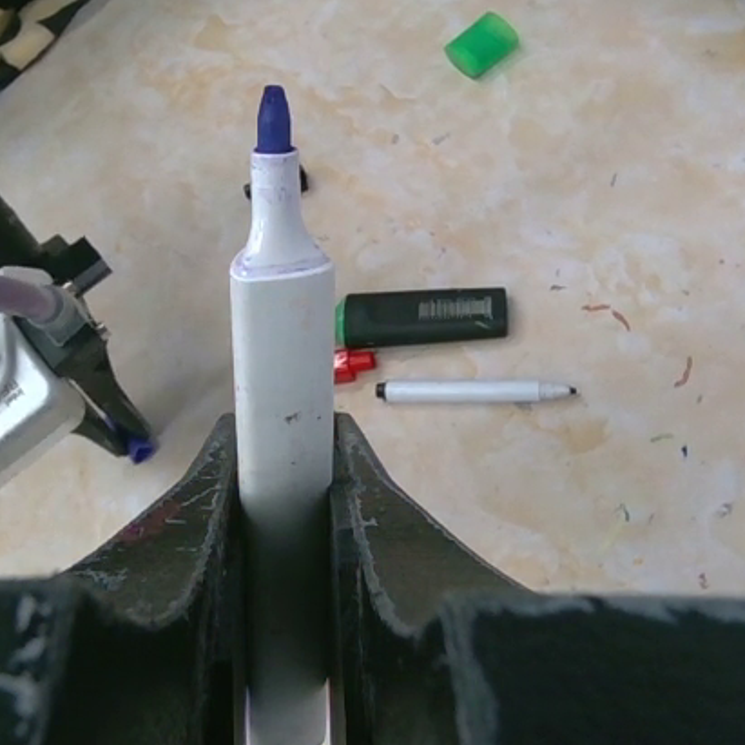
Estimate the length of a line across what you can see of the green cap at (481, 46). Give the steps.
Physical span: about 3.6 cm
Endpoints: (455, 68), (510, 23)
Span in pixels = sqrt((510 - 455)^2 + (68 - 23)^2) = 71 px
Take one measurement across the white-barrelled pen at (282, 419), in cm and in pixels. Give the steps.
Physical span: about 1.2 cm
Endpoints: (236, 419), (334, 419)
Span in pixels = 334 - 236 = 98 px
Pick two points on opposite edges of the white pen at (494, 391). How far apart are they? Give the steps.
Physical span: about 8.5 cm
Endpoints: (376, 391), (577, 391)
Span in pixels = 577 - 376 = 201 px
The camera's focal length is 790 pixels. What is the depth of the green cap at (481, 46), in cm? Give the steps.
Depth = focal length * physical span / span in pixels = 790 * 3.6 / 71 = 40.1 cm
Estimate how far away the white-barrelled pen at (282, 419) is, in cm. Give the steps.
Depth = focal length * physical span / span in pixels = 790 * 1.2 / 98 = 9.7 cm
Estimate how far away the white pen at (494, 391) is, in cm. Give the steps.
Depth = focal length * physical span / span in pixels = 790 * 8.5 / 201 = 33.4 cm
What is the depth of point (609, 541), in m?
0.298
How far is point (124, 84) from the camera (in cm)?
52.0
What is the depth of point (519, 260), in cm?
36.4
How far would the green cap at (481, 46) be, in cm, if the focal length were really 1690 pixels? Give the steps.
Depth = focal length * physical span / span in pixels = 1690 * 3.6 / 71 = 85.7 cm
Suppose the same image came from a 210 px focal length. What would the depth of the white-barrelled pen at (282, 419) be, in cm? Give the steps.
Depth = focal length * physical span / span in pixels = 210 * 1.2 / 98 = 2.6 cm
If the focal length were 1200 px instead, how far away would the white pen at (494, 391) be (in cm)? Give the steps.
Depth = focal length * physical span / span in pixels = 1200 * 8.5 / 201 = 50.7 cm
